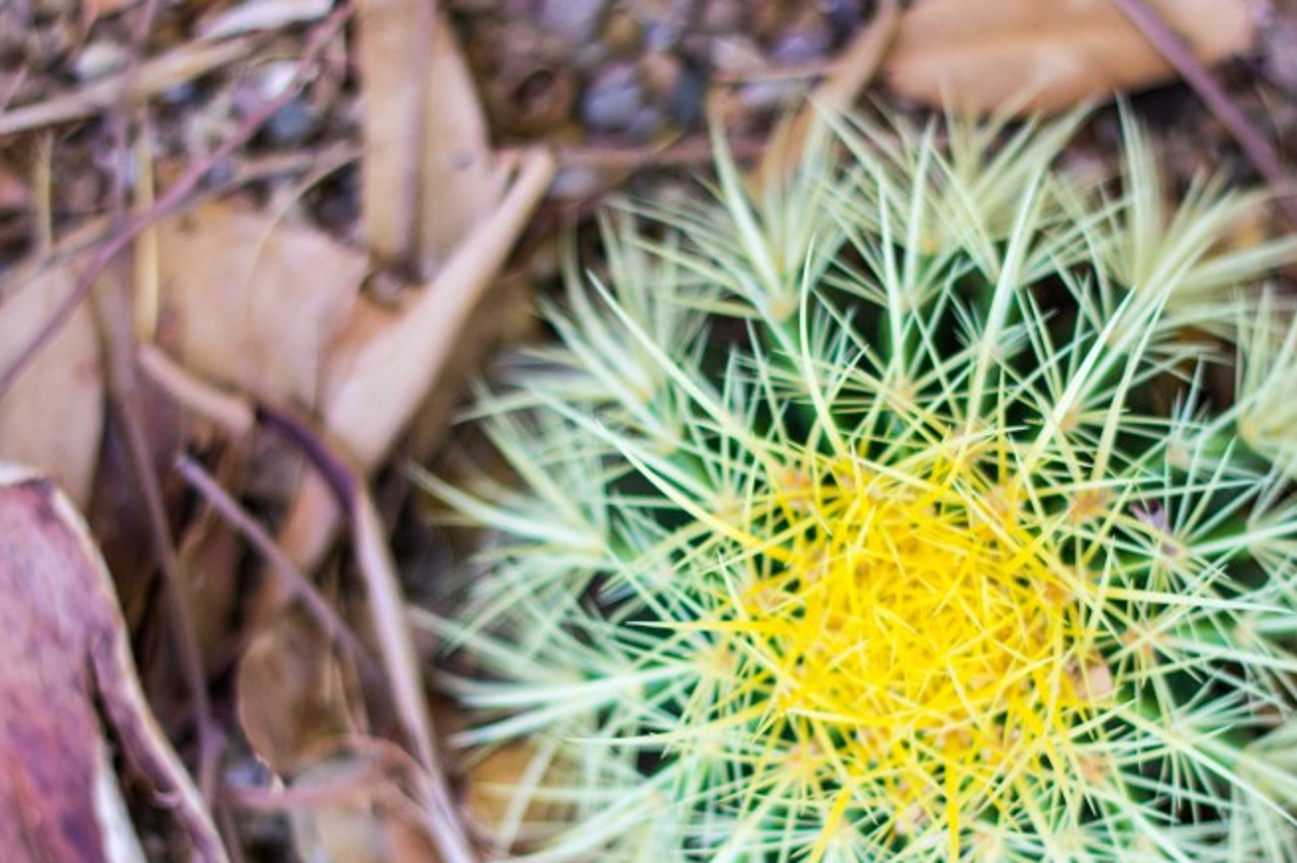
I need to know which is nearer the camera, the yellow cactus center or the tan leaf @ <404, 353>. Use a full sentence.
Weighing the yellow cactus center against the tan leaf @ <404, 353> for camera distance, the nearer is the yellow cactus center.
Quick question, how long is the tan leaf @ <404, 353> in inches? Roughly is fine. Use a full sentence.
Along its longest axis, the tan leaf @ <404, 353> measures 4 inches.
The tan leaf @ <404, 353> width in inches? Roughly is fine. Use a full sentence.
The breadth of the tan leaf @ <404, 353> is about 1 inch.
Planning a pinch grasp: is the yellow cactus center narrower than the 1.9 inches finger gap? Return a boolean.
false
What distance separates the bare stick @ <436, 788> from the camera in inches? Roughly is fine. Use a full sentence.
In camera coordinates, the bare stick @ <436, 788> has a depth of 21 inches.
